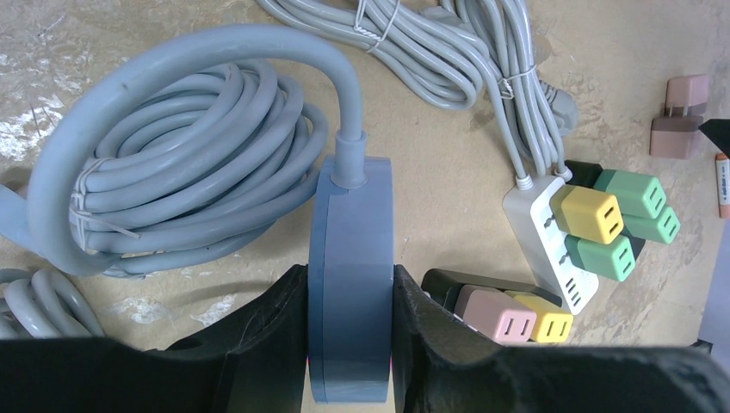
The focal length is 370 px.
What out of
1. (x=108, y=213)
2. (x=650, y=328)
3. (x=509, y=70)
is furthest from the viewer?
(x=650, y=328)

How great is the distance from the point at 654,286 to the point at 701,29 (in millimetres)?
341

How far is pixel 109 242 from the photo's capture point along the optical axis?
12.3 centimetres

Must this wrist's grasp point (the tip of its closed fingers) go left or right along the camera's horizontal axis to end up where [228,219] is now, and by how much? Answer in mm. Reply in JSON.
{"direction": "left", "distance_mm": 45}

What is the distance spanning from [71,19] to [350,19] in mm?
137

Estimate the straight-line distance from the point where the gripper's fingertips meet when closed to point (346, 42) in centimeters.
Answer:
14.8

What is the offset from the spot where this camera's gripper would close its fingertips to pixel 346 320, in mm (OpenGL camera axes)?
(0, -11, 28)

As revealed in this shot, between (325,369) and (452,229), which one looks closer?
(325,369)

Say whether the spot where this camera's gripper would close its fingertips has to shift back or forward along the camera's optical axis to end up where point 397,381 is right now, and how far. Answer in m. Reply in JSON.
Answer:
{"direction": "back", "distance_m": 0.038}

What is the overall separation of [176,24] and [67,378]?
0.21 metres

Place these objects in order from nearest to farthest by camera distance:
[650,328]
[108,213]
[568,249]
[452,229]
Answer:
[108,213], [452,229], [568,249], [650,328]

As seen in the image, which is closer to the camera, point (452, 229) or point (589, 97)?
point (452, 229)

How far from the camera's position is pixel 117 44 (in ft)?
0.60

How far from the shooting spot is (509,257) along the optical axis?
36.1 centimetres

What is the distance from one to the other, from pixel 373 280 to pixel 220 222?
0.06 m

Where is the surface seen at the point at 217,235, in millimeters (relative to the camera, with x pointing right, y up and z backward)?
(-56, -9, -136)

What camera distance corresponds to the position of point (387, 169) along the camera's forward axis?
0.458ft

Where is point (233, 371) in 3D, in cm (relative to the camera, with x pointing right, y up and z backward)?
(-2.3, -2.7, -6.1)

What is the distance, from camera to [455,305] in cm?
29.5

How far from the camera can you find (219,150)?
13.2 cm

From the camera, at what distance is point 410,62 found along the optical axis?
241 mm

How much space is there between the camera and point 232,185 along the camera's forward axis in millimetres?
138

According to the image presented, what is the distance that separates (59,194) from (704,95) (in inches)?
23.22

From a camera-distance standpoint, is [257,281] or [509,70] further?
[509,70]

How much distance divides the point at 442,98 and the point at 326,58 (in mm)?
191

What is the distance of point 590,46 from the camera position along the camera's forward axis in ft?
1.16

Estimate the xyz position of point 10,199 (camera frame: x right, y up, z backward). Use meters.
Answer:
(-0.138, 0.004, -0.140)
